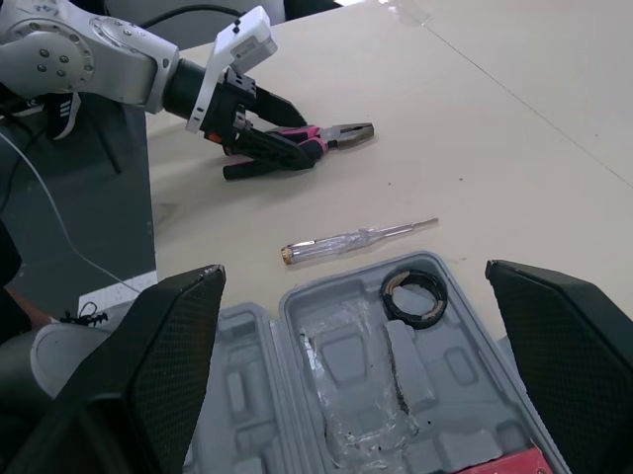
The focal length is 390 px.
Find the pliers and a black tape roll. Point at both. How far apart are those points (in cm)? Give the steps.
Pliers: pixel (315, 140), depth ≈ 38.1 cm
Black tape roll: pixel (427, 280), depth ≈ 27.4 cm
Difference across the image ≈ 15.0 cm
Depth difference = 38.1 - 27.4 = 10.7 cm
Straight-line distance = √(difference across the image² + depth difference²) = √(15.0² + 10.7²) = 18.4 cm
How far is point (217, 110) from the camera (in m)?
0.330
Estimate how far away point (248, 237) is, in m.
0.344
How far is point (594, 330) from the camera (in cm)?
6.4
